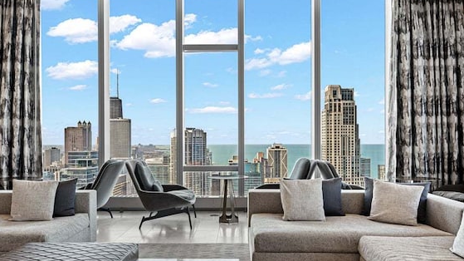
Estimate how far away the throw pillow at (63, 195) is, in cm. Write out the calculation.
Opposite edges: (67, 179), (64, 216)
Physical span ≈ 34.6 cm
Span in pixels = sqrt((67 - 64)^2 + (216 - 179)^2) = 37 px
Focal length ≈ 440 px
Distance = focal length * physical span / span in pixels = 440 * 34.6 / 37 = 411.5 cm
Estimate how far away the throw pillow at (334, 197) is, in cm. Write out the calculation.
Opposite edges: (331, 178), (334, 216)
Physical span ≈ 35.5 cm
Span in pixels = sqrt((334 - 331)^2 + (216 - 178)^2) = 38 px
Distance = focal length * physical span / span in pixels = 440 * 35.5 / 38 = 411.1 cm
